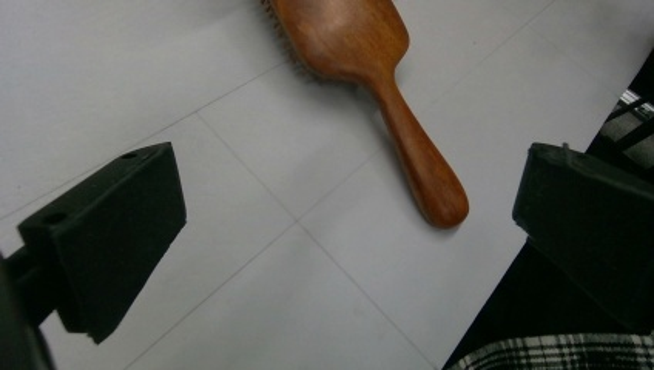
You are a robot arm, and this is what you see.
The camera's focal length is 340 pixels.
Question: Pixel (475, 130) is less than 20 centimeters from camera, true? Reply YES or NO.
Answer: NO

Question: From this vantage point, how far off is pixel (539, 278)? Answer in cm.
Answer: 21.2

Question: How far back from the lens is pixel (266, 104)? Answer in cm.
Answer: 21.9

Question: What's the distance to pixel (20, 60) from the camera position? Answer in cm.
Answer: 19.5

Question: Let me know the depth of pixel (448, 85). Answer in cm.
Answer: 26.2

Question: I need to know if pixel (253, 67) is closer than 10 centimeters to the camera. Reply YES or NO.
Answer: NO

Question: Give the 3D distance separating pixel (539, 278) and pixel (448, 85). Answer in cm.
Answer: 15.2

